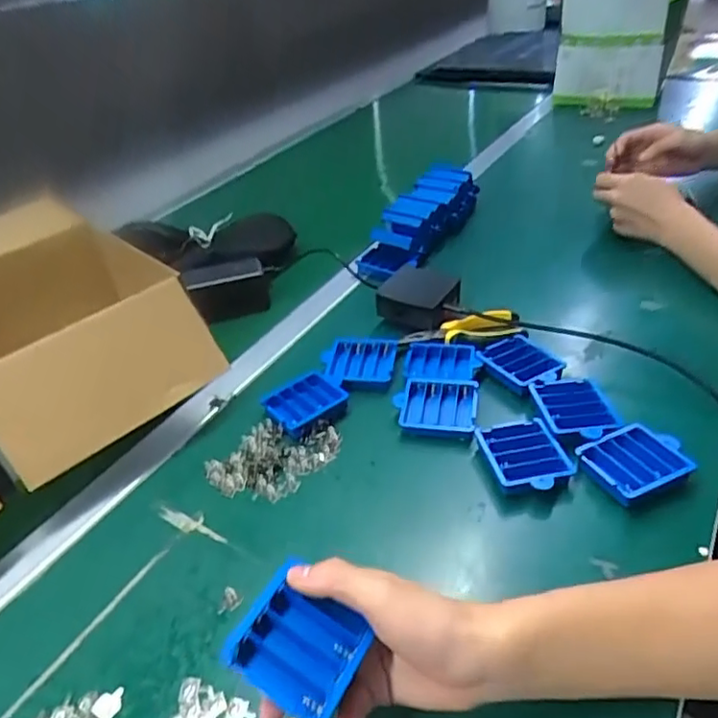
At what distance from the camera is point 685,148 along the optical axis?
2.661 ft

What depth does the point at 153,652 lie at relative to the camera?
1.380ft

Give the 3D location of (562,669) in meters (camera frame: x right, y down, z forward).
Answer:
(0.113, 0.172, 0.329)

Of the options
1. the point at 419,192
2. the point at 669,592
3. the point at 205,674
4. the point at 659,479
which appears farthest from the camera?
the point at 419,192

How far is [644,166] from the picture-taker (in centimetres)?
79.6

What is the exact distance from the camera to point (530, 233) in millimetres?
1176

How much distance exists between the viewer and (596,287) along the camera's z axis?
2.492 feet

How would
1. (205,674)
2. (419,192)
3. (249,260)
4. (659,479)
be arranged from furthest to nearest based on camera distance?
(419,192) → (249,260) → (659,479) → (205,674)

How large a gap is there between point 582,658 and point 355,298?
0.444 metres

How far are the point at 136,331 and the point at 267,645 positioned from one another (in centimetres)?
32.2

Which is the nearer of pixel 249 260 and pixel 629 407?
pixel 629 407

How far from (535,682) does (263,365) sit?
0.420 m

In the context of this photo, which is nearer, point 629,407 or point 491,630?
point 491,630

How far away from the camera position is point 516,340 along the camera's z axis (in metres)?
0.636

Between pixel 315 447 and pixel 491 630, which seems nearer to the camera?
pixel 491 630

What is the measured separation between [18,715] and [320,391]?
35.0 cm

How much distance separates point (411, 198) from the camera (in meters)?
0.876

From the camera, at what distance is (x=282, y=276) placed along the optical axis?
74.0 centimetres

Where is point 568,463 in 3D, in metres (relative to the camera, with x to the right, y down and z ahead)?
(0.177, 0.088, 0.500)

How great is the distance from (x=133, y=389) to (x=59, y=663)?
0.746 feet

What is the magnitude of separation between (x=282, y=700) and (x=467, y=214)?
0.723 meters

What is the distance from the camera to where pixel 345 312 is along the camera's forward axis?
0.688m

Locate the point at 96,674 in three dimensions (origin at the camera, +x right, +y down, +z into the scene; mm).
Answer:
(-182, 219, 411)
